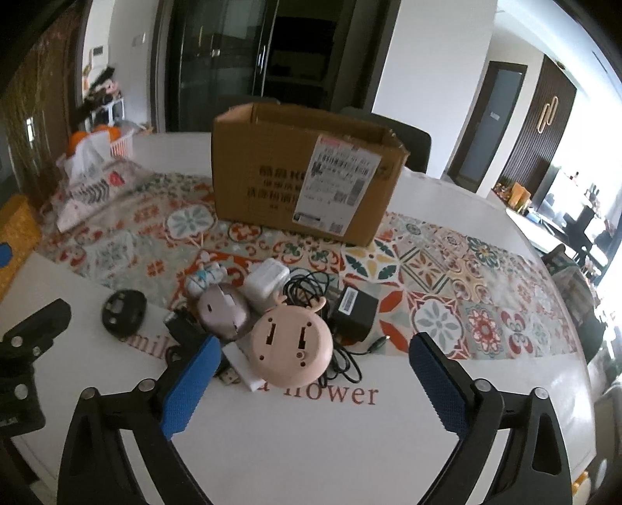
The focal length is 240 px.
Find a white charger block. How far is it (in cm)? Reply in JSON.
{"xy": [268, 277], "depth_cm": 22.4}
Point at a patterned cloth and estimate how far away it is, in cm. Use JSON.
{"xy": [484, 302], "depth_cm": 31.7}
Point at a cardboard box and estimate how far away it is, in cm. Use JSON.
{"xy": [305, 171], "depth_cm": 25.9}
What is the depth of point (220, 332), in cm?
20.2
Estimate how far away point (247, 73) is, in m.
1.141
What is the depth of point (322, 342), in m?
0.182
